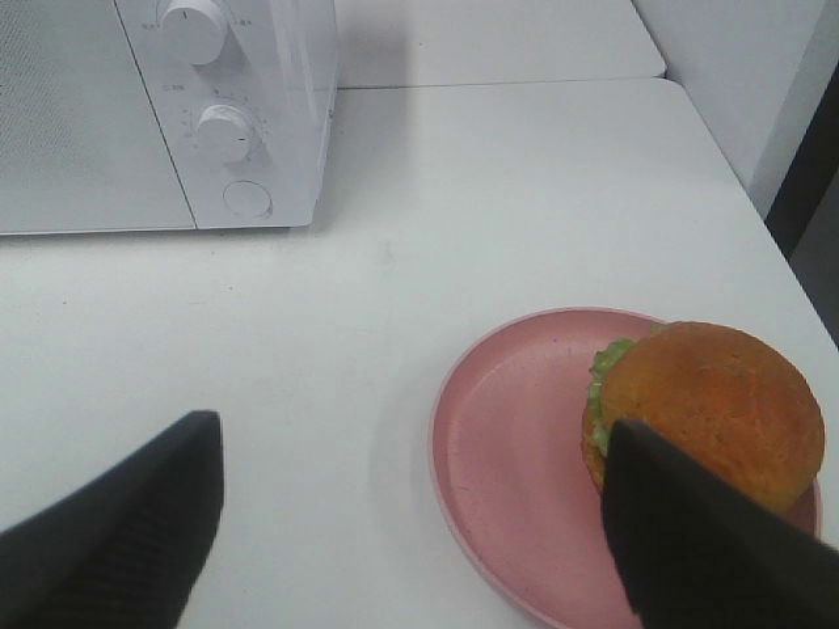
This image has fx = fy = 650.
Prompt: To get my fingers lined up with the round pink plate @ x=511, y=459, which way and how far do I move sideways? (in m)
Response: Roughly 0.059 meters to the right.

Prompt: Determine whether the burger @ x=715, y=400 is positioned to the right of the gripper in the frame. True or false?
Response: true

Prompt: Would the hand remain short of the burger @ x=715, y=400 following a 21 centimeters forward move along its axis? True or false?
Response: false

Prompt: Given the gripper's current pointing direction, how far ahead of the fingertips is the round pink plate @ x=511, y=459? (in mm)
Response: Roughly 225 millimeters ahead of the tips.

